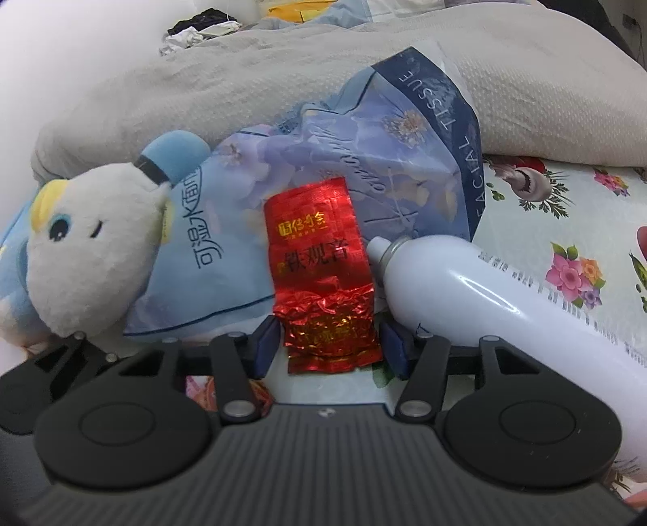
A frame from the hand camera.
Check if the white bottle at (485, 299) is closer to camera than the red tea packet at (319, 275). Yep
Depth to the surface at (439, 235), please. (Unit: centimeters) 14.7cm
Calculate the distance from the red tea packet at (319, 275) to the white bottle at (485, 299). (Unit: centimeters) 7.9cm
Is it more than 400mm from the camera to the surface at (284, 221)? Nope
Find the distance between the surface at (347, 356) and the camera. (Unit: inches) 5.8in
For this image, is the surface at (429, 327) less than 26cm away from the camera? Yep
